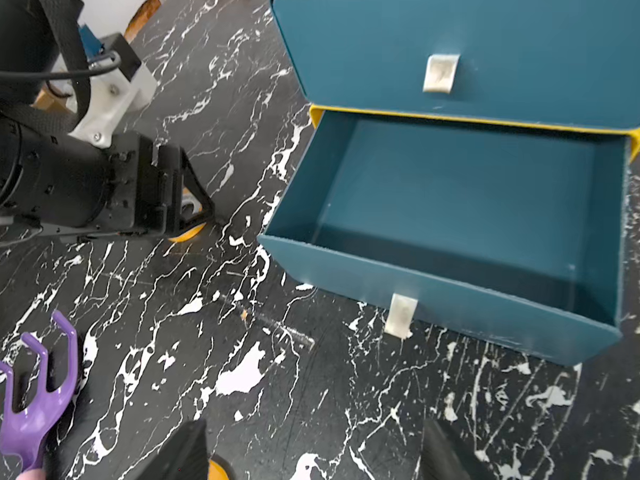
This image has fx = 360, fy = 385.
How far should you strafe to line up with the yellow strip @ 634,134? Roughly is fine. My estimate is 153 millimetres right.
How far should you strafe to line up with the bottom drawer @ 474,219? Roughly is fine. My estimate is 111 millimetres right.
How far into the scene is the yellow strip @ 634,134, counting from the camera? Roughly is fine. 173 millimetres.
